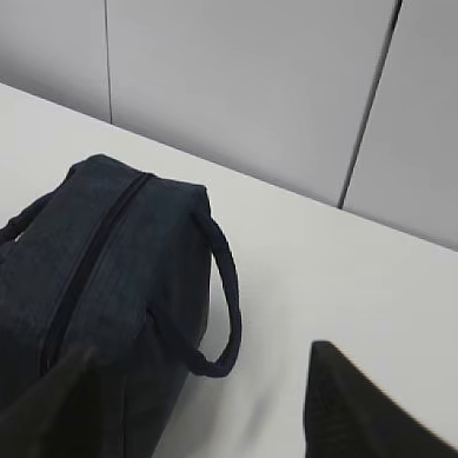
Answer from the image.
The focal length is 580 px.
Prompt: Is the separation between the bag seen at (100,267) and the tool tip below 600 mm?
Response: Yes.

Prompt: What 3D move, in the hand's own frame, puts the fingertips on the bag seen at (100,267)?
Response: Left: 0.062 m, down: 0.090 m and forward: 0.251 m.

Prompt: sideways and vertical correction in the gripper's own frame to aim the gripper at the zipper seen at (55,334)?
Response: Left: 0.088 m and down: 0.120 m.

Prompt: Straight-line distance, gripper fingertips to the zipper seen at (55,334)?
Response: 0.262 m.

